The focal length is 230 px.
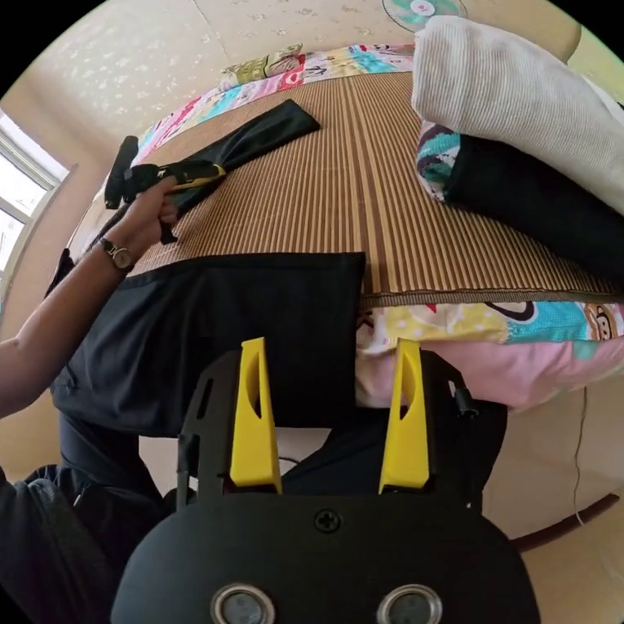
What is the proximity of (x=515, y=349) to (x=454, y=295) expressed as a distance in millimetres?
83

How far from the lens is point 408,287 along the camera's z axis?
0.213 meters

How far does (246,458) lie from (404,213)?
283 millimetres

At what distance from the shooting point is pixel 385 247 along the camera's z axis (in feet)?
0.781

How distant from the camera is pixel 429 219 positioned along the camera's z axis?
0.784 ft

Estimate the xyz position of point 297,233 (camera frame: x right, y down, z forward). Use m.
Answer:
(-0.019, -0.097, 0.276)

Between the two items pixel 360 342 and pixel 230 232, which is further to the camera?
pixel 230 232

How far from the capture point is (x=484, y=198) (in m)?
0.151

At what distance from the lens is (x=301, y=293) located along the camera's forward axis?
0.222 metres

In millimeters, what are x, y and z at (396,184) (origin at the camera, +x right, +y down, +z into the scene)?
(110, -175, 273)

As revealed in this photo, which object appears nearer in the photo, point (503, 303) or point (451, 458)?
point (451, 458)

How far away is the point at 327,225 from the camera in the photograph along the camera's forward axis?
26.9cm

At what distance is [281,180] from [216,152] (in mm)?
267

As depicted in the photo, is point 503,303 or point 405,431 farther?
point 503,303

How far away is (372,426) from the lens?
8.64 inches

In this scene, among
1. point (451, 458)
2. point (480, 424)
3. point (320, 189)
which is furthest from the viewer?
point (320, 189)

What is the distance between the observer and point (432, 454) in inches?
2.19

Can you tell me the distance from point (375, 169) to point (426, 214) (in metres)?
0.112

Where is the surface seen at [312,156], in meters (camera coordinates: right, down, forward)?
(-0.002, -0.262, 0.342)

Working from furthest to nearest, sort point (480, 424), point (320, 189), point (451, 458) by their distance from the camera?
1. point (320, 189)
2. point (480, 424)
3. point (451, 458)

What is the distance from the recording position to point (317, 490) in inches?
7.75

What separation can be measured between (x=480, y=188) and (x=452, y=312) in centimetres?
11.7

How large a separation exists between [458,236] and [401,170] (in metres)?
0.138
